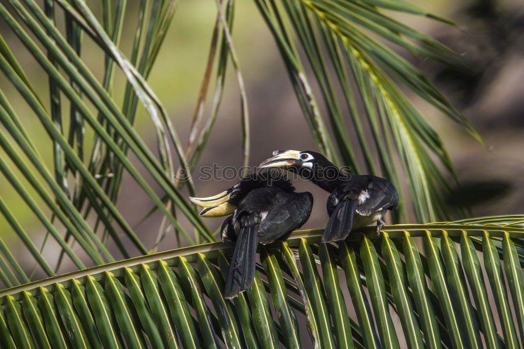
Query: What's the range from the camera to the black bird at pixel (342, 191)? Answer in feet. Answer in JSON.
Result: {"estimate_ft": 6.1}
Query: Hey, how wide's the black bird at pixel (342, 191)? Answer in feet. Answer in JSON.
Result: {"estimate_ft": 0.6}
